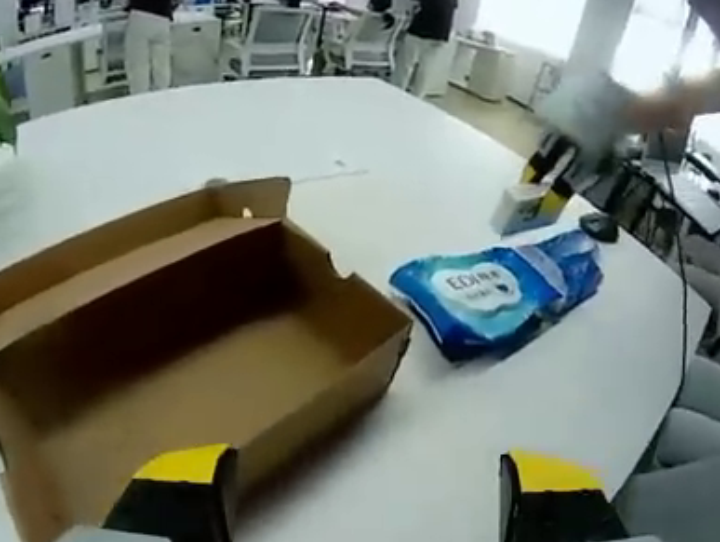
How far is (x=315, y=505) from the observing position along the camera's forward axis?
0.799 ft

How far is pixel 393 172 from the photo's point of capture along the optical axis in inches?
25.78

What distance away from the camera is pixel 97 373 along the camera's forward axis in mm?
264

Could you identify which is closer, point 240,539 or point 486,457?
point 240,539

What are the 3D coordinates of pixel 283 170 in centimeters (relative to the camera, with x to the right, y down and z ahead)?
(-12.1, -15.9, 59.8)

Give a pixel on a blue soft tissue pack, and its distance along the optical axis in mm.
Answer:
[497, 291], 397 mm

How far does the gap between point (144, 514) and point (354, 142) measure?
2.390 feet

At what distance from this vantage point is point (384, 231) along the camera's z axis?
1.684 ft

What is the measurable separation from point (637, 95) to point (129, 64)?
281.4 cm

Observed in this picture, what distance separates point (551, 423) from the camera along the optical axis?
1.055 ft

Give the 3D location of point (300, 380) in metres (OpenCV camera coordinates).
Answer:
(-0.051, 0.093, 0.321)

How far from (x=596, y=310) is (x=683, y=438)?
0.503 meters

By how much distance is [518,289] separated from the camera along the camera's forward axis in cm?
40.6

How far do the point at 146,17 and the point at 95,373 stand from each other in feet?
8.642

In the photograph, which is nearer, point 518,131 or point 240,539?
point 240,539

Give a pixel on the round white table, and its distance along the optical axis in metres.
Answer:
(371, 161), 0.674 metres

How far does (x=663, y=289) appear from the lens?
21.24 inches

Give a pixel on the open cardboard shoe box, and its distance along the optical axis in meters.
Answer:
[175,347], 0.318 meters

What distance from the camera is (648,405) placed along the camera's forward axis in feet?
1.137

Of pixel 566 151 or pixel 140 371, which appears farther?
pixel 566 151
